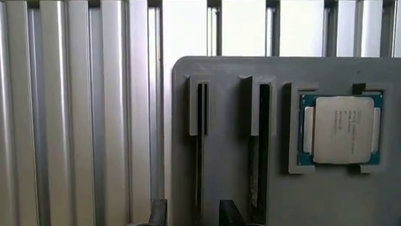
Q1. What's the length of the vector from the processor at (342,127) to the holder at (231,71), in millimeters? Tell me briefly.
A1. The straight-line distance between the processor at (342,127) and the holder at (231,71) is 78 mm.

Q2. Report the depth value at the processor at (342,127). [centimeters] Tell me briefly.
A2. Along the camera's viewing axis, the processor at (342,127) is 17.8 cm out.

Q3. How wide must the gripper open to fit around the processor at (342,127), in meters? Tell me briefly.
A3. From the image, the width of the processor at (342,127) is estimated at 0.052 m.

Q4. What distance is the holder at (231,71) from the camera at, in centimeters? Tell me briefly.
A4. The distance between the lens and the holder at (231,71) is 18.9 cm.

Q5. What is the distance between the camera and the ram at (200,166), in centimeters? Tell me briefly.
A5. The range from the camera to the ram at (200,166) is 18.0 cm.

